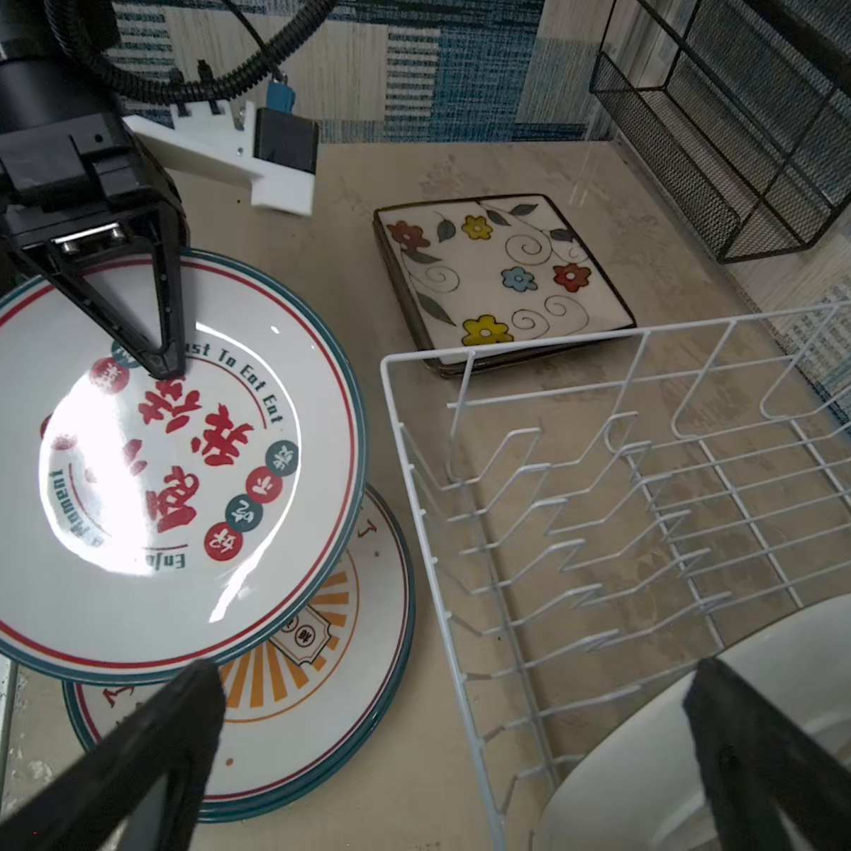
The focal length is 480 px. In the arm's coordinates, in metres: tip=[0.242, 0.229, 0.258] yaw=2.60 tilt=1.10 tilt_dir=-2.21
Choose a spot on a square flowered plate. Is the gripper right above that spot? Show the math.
Square flowered plate: pixel (494, 273)
Spot straight below the gripper: (377, 758)
Error right in the image ≈ 0.082 m
Error up in the image ≈ 0.384 m
Image right, in the arm's axes = (cos(yaw), sin(yaw)) = (cos(2.60), sin(2.60)) = (-0.857, 0.516)
Image up, in the arm's axes = (-sin(yaw), cos(yaw)) = (-0.516, -0.857)
Move = error right × image right + error up × image up = 0.082 × (-0.857, 0.516) + 0.384 × (-0.516, -0.857) = (-0.268, -0.287) m
Target = tip + move = (0.242, 0.229) + (-0.268, -0.287) = (-0.026, -0.058) m
Distance to move = √((-0.268)² + (-0.287)²) = 0.393 m
Lined up (within 0.02 m)? 0.393 ≥ 0.02, so no
